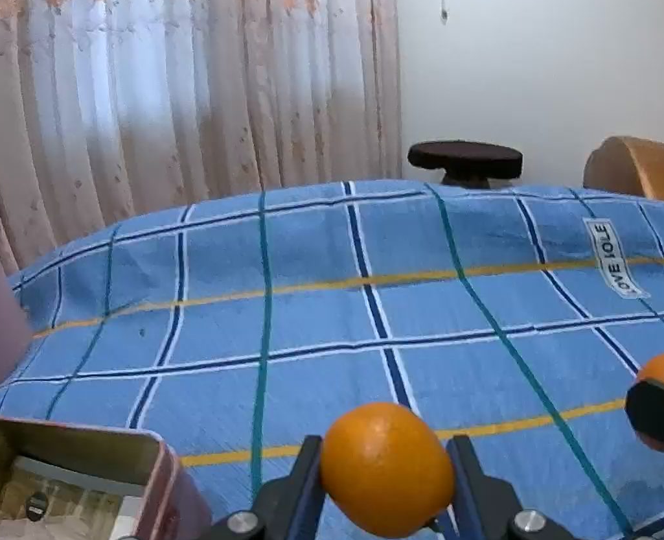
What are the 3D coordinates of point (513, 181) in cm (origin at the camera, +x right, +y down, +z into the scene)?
(109.5, -58.8, 224.7)

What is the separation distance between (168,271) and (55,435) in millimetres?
200

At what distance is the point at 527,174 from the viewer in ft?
7.324

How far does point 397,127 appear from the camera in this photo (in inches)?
91.58

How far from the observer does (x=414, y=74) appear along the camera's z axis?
7.387 feet

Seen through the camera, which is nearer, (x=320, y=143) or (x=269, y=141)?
(x=269, y=141)

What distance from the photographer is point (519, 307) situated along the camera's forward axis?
0.876ft

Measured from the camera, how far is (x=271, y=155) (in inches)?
57.19

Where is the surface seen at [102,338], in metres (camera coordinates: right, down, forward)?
(-0.194, 0.047, 0.290)

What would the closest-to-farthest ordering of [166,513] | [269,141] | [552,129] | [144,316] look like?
[166,513] → [144,316] → [269,141] → [552,129]

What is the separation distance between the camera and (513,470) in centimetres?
14.8

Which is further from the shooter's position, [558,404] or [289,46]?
[289,46]

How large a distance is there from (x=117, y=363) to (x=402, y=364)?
205 millimetres

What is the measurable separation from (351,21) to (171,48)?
109.7 cm

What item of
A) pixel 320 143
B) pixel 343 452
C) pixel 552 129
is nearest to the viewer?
pixel 343 452

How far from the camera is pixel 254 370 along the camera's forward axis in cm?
23.5

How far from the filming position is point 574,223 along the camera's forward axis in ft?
1.036

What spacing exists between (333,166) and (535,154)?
1.263m

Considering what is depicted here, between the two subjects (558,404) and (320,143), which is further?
(320,143)

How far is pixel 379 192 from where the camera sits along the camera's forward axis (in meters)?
0.349

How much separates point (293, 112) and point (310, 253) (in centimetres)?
140.4

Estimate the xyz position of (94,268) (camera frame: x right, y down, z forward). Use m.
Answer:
(-0.235, -0.012, 0.341)
